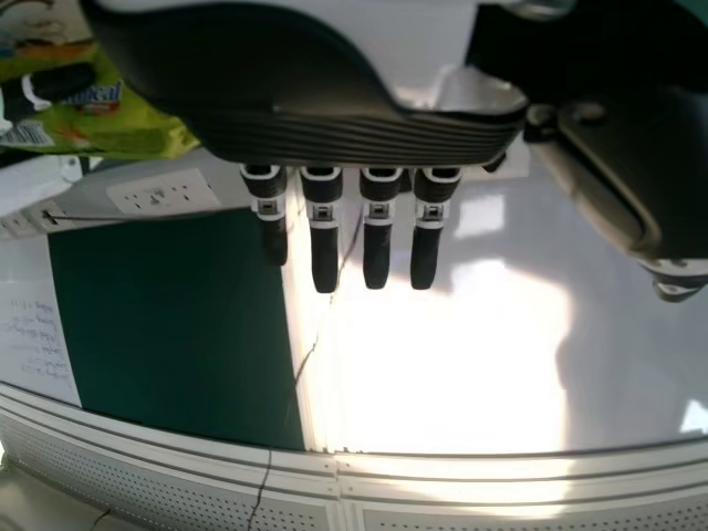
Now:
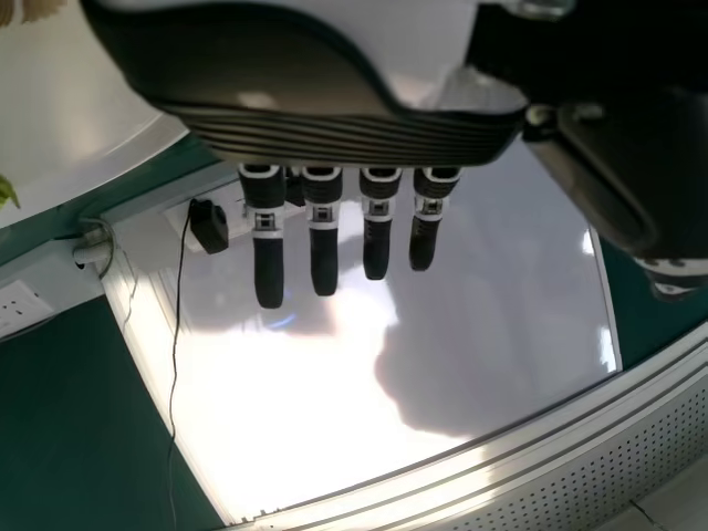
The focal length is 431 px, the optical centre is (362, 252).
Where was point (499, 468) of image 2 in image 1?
[580, 486]
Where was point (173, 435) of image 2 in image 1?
[292, 350]
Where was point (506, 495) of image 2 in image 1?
[571, 515]
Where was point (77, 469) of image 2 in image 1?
[187, 354]
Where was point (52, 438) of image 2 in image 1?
[174, 319]
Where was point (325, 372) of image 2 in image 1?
[459, 336]
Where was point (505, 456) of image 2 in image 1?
[590, 476]
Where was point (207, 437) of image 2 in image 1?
[324, 362]
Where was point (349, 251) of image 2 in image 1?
[518, 228]
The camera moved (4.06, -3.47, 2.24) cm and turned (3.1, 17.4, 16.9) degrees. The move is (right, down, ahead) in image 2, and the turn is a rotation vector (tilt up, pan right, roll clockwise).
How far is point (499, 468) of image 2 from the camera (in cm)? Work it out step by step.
In image 1: (580, 486)
Lens distortion: too large to triangulate
Depth by eye: about 63.7 cm
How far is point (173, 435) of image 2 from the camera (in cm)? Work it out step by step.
In image 1: (292, 350)
Lens distortion: too large to triangulate
Depth by eye: about 58.6 cm
